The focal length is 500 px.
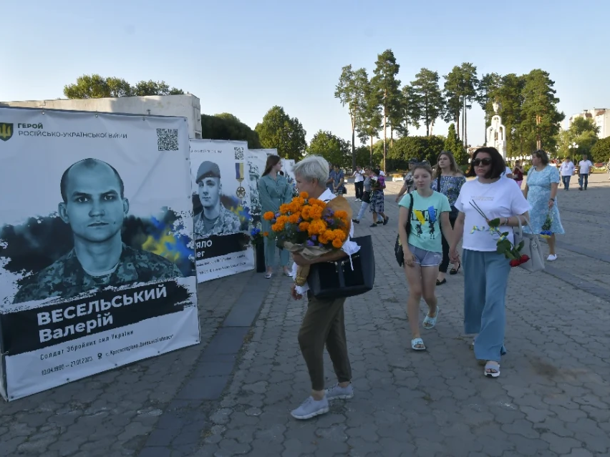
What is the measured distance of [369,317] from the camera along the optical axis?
18.9 ft

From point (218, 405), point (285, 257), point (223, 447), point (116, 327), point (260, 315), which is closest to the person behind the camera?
point (223, 447)

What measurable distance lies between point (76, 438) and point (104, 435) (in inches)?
6.7

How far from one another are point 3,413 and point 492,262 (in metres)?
3.95

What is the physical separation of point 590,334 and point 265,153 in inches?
297

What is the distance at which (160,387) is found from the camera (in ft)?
13.3

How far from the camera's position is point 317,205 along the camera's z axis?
3111mm

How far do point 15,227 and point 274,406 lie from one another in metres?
2.38

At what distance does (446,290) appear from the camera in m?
6.93

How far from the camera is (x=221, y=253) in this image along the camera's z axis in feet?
27.5

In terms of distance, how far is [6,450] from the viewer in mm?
3156

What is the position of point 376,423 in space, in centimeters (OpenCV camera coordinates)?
(48, 132, 334)

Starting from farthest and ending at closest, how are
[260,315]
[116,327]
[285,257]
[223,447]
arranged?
[285,257]
[260,315]
[116,327]
[223,447]

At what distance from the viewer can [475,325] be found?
14.7 feet

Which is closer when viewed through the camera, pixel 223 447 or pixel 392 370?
pixel 223 447

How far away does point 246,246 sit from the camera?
350 inches

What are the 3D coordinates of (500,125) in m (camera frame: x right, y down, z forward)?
(22.40, -11.83, 56.75)

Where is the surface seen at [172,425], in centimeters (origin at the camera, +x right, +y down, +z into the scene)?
(-92, 136, 342)

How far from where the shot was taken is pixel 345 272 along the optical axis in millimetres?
3262

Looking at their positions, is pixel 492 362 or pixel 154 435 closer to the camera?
pixel 154 435

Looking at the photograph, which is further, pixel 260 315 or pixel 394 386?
pixel 260 315

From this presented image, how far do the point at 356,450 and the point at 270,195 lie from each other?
5.14m

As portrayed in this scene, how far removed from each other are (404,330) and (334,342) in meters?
1.91
